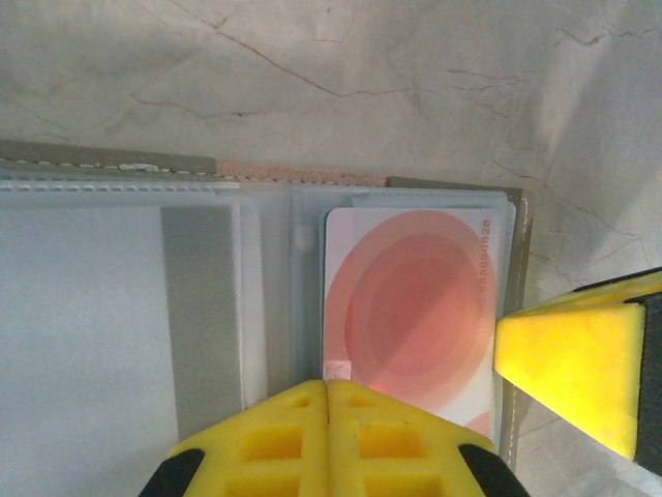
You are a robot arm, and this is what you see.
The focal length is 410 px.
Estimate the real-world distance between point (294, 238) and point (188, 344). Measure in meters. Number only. 0.031
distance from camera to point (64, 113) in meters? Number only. 0.069
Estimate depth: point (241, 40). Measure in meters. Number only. 0.083
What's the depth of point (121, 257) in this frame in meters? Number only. 0.073
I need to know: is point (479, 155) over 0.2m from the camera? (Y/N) N
